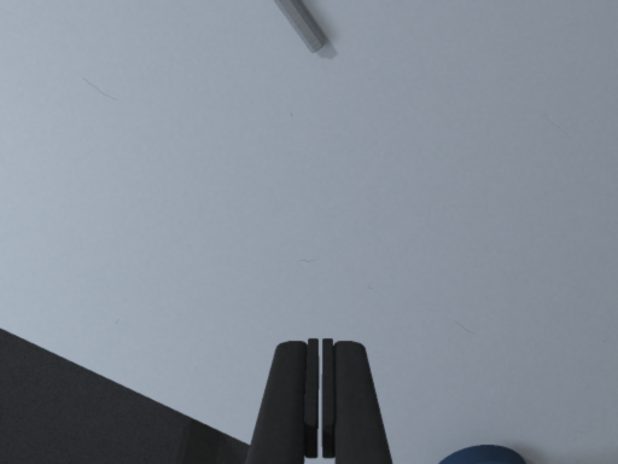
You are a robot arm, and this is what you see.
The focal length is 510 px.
Tell me how far into the scene point [30, 241] sits, measured from the camera. Use cm. Tell me briefly.
Answer:
Point [30, 241] sits about 34.4 centimeters away.
Tell me how far into the scene point [240, 346] sits, measured from the camera. Use cm. Tell me briefly.
Answer:
Point [240, 346] sits about 39.2 centimeters away.
Tell me how far into the scene point [310, 105] sits, measured from the camera. Use cm. Tell me briefly.
Answer:
Point [310, 105] sits about 30.5 centimeters away.
Tell me how far into the scene point [13, 459] sits, measured from the camera. Use cm. Tell me briefly.
Answer:
Point [13, 459] sits about 181.9 centimeters away.
Tell me how far into the scene point [421, 204] sits, measured from the camera. Use cm. Tell me briefly.
Answer:
Point [421, 204] sits about 33.8 centimeters away.
Tell me how far into the scene point [109, 439] sits, measured from the camera. Use cm. Tell me briefly.
Answer:
Point [109, 439] sits about 178.1 centimeters away.
Need depth of point [576, 352] from the camera. Use cm. Tell me briefly.
Answer:
Looks like 40.3 centimeters.
Now find how far point [240, 346] is from point [30, 241]. Use cm. Tell me briefly.
Answer:
16.5 centimeters or so.
